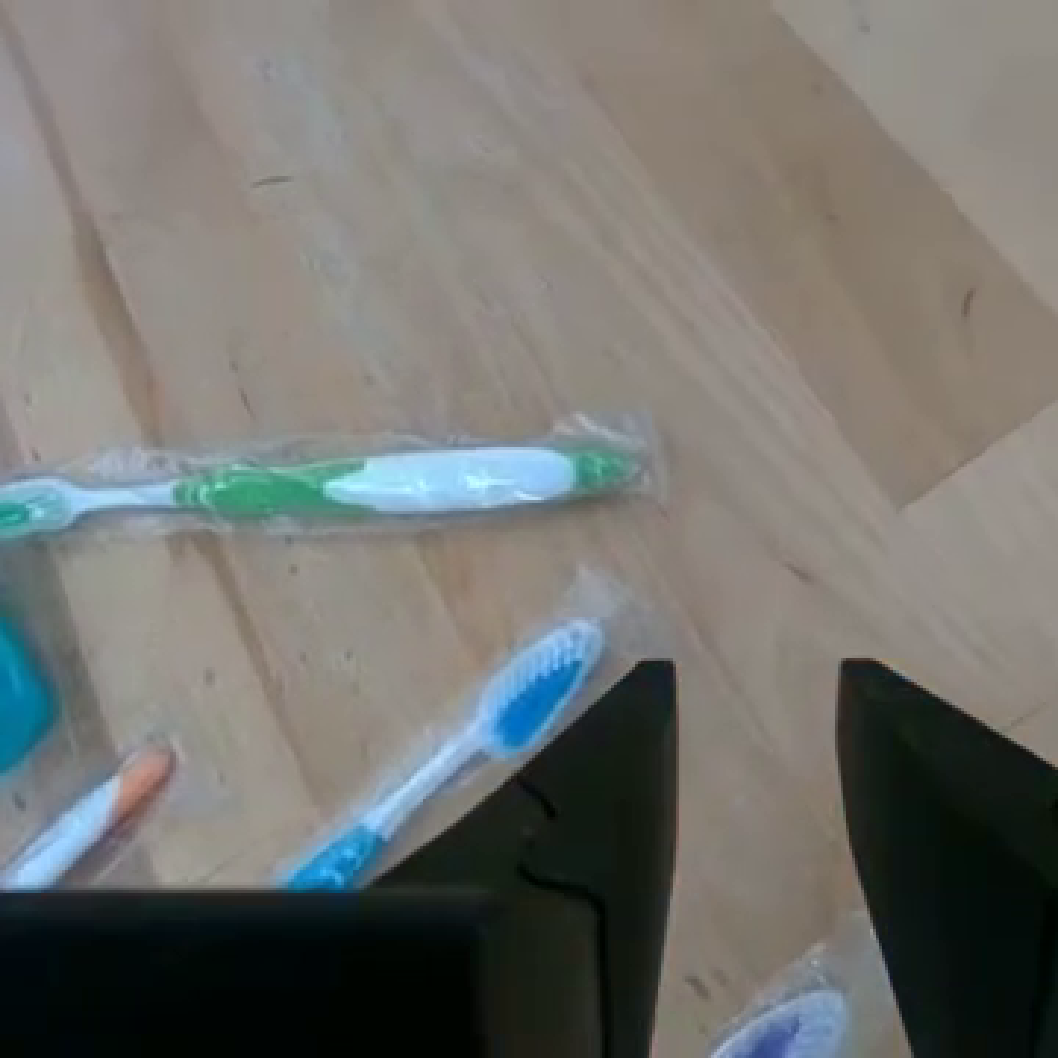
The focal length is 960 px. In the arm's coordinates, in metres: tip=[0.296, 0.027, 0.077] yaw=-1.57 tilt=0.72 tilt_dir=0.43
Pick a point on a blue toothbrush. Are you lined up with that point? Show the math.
Blue toothbrush: pixel (456, 747)
Spot straight below the gripper: (863, 745)
Offset right in the picture ≈ -0.084 m
Offset up in the picture ≈ 0.001 m
Picture right, in the arm's axes = (cos(yaw), sin(yaw)) = (cos(-1.57), sin(-1.57)) = (0.001, -1.000)
Picture up, in the arm's axes = (-sin(yaw), cos(yaw)) = (1.000, 0.001)
Move = offset right × picture right + offset up × picture up = -0.084 × (0.001, -1.000) + 0.001 × (1.000, 0.001) = (0.001, 0.084) m
Goal = tip + move = (0.296, 0.027) + (0.001, 0.084) = (0.297, 0.111) m
Distance to move = √(0.001² + 0.084²) = 0.084 m
Lined up (within 0.02 m)? 0.084 ≥ 0.02, so no
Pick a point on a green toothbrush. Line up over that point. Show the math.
Green toothbrush: pixel (292, 486)
Spot straight below the gripper: (863, 745)
Offset right in the picture ≈ -0.129 m
Offset up in the picture ≈ 0.062 m
Picture right, in the arm's axes = (cos(yaw), sin(yaw)) = (cos(-1.57), sin(-1.57)) = (0.001, -1.000)
Picture up, in the arm's axes = (-sin(yaw), cos(yaw)) = (1.000, 0.001)
Move = offset right × picture right + offset up × picture up = -0.129 × (0.001, -1.000) + 0.062 × (1.000, 0.001) = (0.062, 0.129) m
Goal = tip + move = (0.296, 0.027) + (0.062, 0.129) = (0.358, 0.156) m
Distance to move = √(0.062² + 0.129²) = 0.143 m
Already lined up (within 0.02 m)? 0.143 ≥ 0.02, so no
